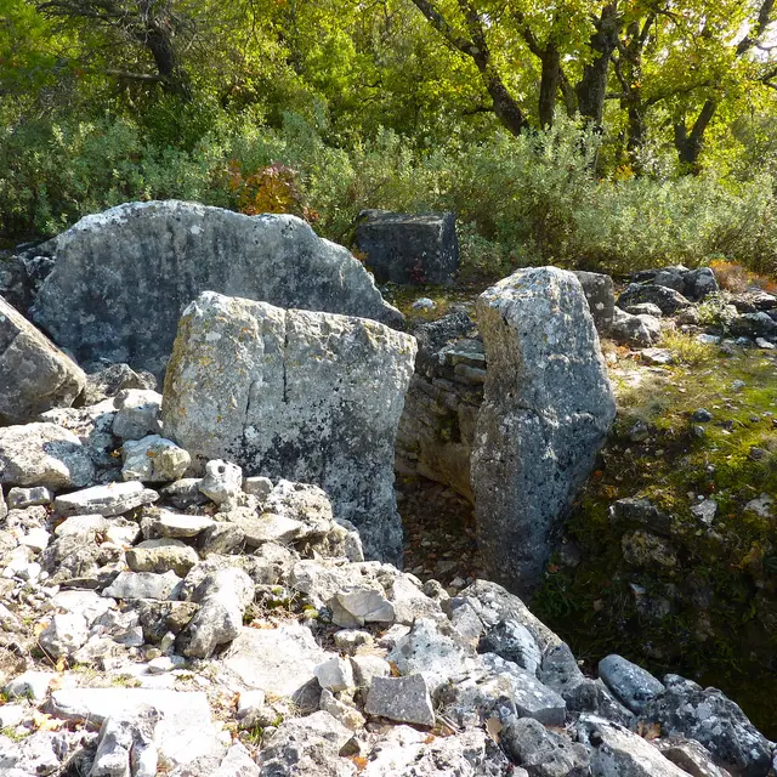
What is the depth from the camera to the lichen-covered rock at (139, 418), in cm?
416.0
